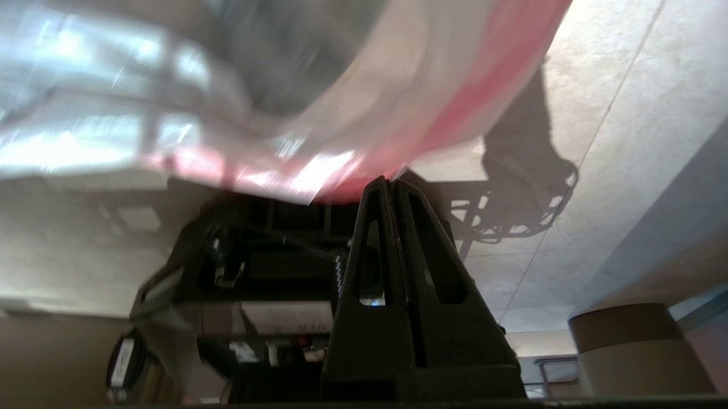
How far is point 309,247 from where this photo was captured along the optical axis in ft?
1.322

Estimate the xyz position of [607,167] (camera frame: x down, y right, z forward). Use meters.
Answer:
(-0.062, 0.389, 0.584)

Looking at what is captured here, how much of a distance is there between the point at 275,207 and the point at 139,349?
0.214m

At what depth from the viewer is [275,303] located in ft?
1.241

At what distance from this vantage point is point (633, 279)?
0.883 metres

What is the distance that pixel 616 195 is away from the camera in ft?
2.091

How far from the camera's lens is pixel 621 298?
0.963m

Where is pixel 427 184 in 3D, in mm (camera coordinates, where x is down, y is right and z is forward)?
(-36, 104, 612)

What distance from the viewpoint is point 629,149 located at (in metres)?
0.554

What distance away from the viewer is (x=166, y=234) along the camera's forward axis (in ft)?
2.340

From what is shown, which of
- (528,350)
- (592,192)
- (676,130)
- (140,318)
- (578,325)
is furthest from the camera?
(528,350)

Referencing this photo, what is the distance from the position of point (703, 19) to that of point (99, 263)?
1082 millimetres

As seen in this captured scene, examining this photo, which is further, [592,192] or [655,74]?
[592,192]

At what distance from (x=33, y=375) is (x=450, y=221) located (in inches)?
43.25

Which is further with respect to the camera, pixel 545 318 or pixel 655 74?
pixel 545 318

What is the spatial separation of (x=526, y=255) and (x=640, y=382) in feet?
1.564

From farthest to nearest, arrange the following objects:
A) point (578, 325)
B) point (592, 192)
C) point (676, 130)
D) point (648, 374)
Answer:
point (578, 325)
point (648, 374)
point (592, 192)
point (676, 130)

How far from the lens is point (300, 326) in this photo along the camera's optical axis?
1.379 feet

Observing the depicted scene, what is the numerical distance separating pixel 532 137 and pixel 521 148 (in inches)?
0.90

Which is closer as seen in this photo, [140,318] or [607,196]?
[140,318]

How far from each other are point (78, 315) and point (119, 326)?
0.352 feet

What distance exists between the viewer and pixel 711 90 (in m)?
0.475

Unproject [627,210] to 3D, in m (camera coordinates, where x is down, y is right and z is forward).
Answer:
(0.008, 0.485, 0.672)
